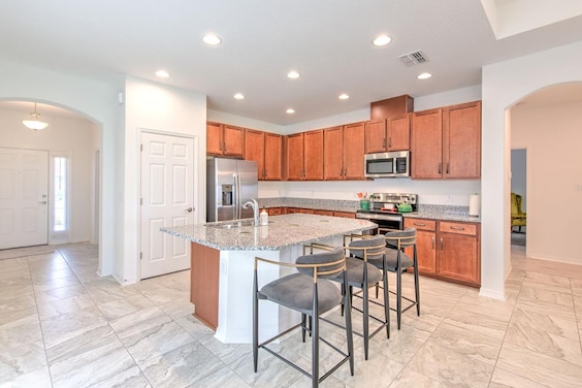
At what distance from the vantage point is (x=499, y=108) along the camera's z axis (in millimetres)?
3450

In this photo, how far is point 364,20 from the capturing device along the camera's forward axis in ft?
8.19

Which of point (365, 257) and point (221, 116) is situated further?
point (221, 116)

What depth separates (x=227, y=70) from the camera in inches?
140

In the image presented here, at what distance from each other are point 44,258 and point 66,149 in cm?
255

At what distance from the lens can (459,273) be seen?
12.7 feet

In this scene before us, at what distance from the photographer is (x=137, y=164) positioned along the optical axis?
12.7 feet

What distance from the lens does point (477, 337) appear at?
2.60m

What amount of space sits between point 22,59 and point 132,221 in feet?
7.54

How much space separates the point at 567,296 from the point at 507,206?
1198 millimetres

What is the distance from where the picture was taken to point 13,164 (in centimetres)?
562

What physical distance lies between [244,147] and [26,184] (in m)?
4.65

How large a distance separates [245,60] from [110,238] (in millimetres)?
3210

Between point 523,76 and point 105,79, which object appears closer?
point 523,76

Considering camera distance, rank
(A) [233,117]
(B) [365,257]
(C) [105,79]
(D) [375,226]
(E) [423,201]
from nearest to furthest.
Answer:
(B) [365,257]
(D) [375,226]
(C) [105,79]
(E) [423,201]
(A) [233,117]

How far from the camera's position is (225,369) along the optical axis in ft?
6.88

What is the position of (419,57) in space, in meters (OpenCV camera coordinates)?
(1.44, -1.54, 3.25)

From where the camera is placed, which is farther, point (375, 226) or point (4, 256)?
point (4, 256)

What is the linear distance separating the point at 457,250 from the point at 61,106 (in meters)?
5.67

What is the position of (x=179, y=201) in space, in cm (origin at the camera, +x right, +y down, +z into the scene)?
(-170, 11, 431)

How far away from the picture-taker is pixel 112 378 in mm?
1980

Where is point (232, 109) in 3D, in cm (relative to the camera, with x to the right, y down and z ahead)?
(-113, -162, 545)

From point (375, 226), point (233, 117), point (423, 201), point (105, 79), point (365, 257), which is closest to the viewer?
point (365, 257)
